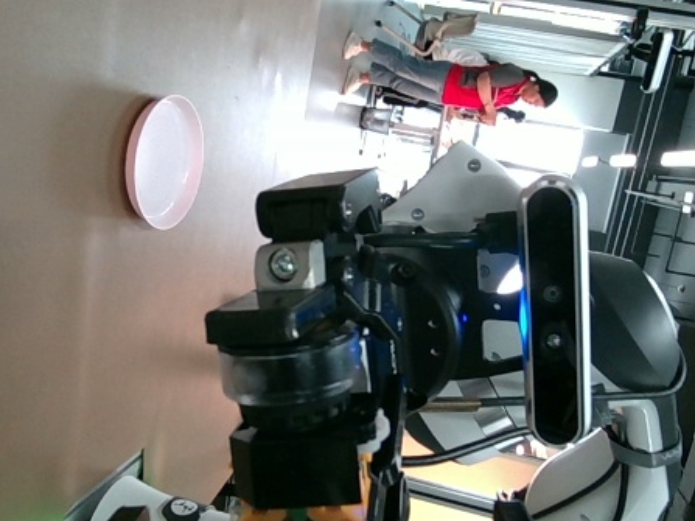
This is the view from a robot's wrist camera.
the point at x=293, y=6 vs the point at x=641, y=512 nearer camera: the point at x=641, y=512
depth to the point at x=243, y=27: 105.2 cm
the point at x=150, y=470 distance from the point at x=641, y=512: 79.9 cm
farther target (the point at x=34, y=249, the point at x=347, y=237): the point at x=34, y=249
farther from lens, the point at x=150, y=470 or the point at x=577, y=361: the point at x=150, y=470
